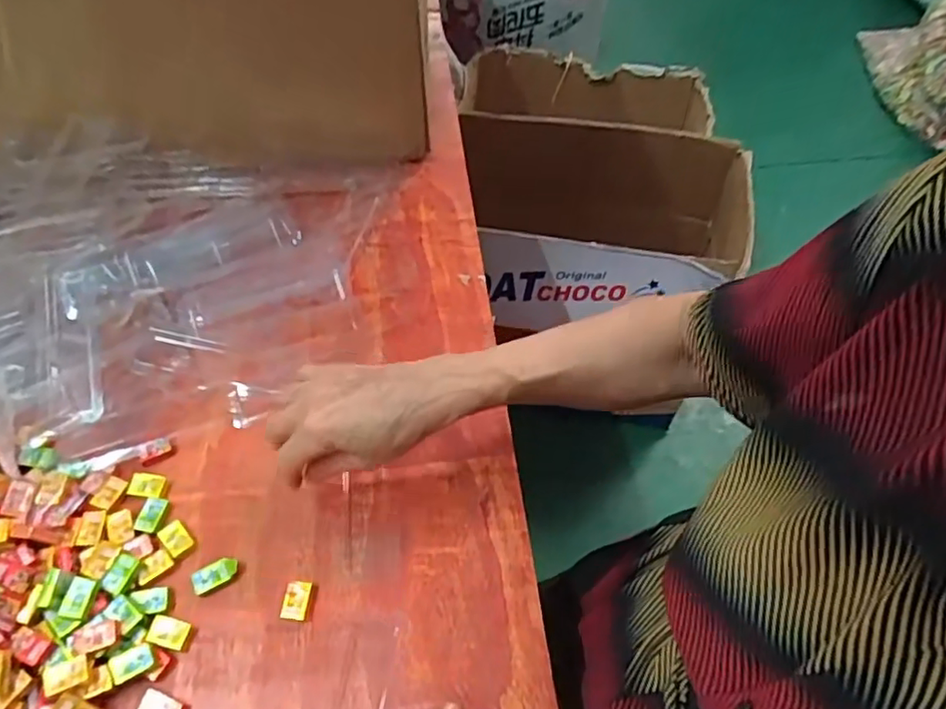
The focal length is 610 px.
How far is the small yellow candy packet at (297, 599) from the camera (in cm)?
41.0
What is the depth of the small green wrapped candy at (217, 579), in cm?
41.9
